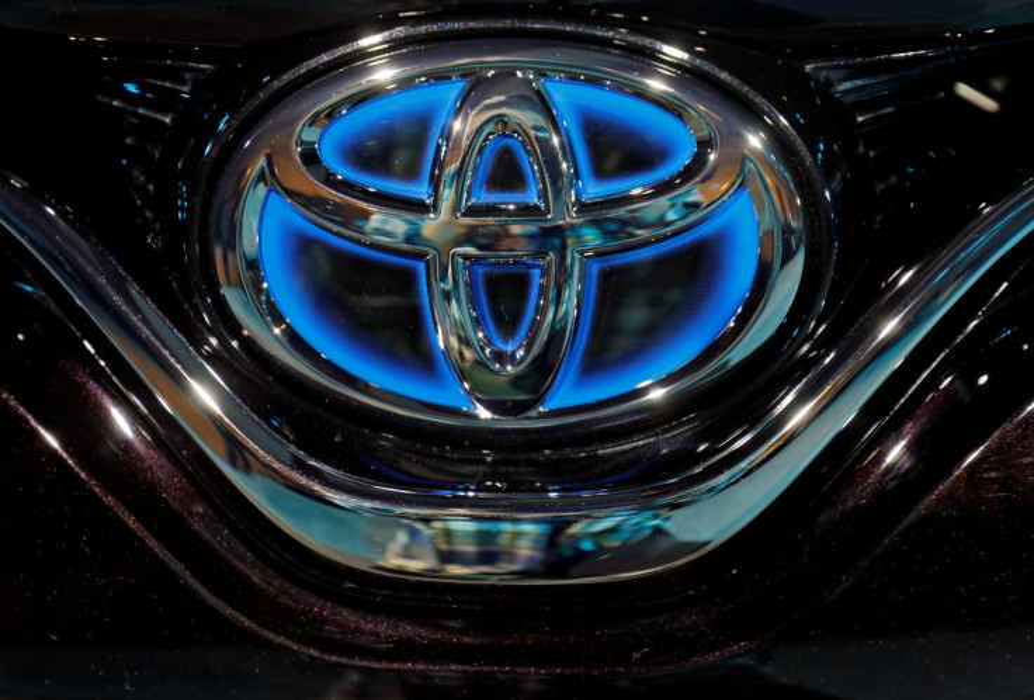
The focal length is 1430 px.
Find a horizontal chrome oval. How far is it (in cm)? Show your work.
Position in the image: (547, 228)
Edge pixels: (214, 219), (804, 219)
Apparent size = 804 - 214 = 590 px
Real size: about 15.5 cm
Depth = focal length * real size / apparent size = 1430 * 15.5 / 590 = 37.6 cm
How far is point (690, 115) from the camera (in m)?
0.371
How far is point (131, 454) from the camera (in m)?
0.395
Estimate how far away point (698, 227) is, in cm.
37.8
